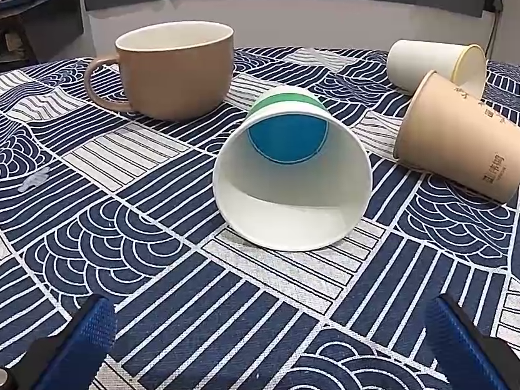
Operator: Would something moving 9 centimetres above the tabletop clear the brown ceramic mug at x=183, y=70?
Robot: Yes.
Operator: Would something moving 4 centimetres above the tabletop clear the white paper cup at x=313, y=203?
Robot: No.
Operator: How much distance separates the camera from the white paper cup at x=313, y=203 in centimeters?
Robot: Roughly 21.6 centimetres.
